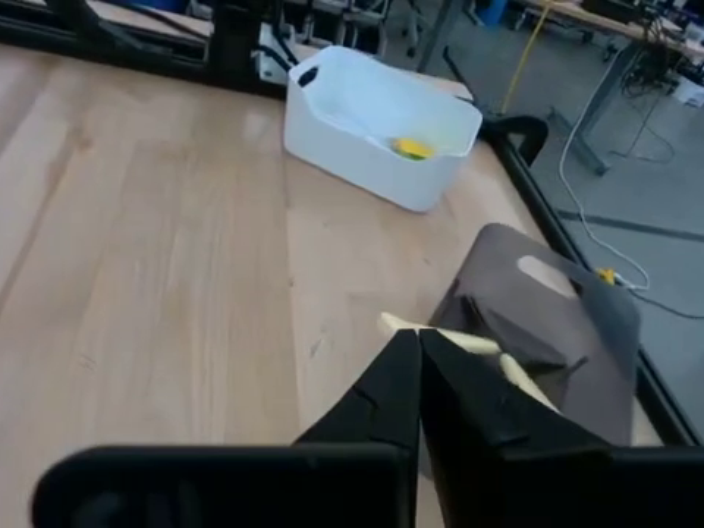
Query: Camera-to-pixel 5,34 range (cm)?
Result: Roughly 50.0 cm.
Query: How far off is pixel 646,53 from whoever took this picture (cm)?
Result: Roughly 265.7 cm.
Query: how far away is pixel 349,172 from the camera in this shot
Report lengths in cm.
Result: Roughly 49.6 cm.
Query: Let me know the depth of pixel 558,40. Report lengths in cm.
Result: Roughly 444.5 cm.
